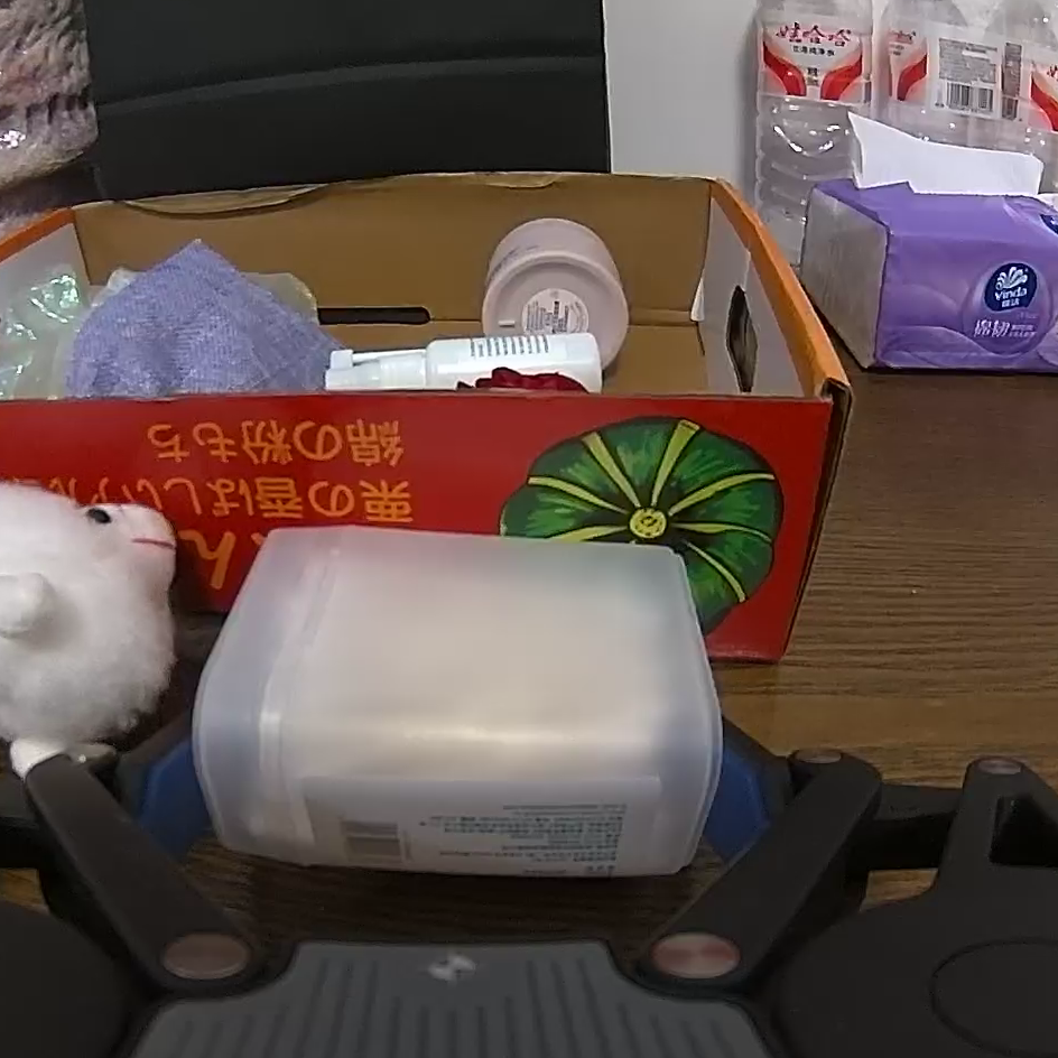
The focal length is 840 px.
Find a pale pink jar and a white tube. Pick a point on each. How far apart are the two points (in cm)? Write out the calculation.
Pale pink jar: at (556, 284), depth ≈ 30.0 cm
White tube: at (478, 362), depth ≈ 28.3 cm
Difference across the image ≈ 4.5 cm
Depth difference = 30.0 - 28.3 = 1.7 cm
Distance = √(difference across the image² + depth difference²) = √(4.5² + 1.7²) = 4.8 cm
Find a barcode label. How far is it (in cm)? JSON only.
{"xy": [374, 840], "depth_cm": 11.2}
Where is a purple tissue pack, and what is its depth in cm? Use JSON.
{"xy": [971, 278], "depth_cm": 29.1}
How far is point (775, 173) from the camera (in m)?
0.393
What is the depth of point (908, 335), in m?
0.309
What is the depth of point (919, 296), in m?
0.298
